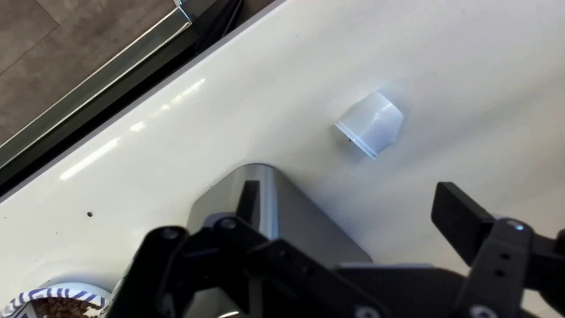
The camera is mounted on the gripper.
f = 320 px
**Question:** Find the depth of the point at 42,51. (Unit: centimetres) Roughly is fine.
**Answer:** Somewhere near 108 cm.

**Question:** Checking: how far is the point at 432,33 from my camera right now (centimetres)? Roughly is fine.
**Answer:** Around 28 cm.

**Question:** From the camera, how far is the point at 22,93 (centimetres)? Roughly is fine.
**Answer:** It's about 115 cm away.

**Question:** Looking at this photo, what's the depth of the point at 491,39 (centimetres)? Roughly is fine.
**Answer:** Approximately 29 cm.

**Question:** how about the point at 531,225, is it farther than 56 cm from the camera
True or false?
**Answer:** False.

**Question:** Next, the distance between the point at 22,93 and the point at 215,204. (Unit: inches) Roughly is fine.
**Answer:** About 49 in.

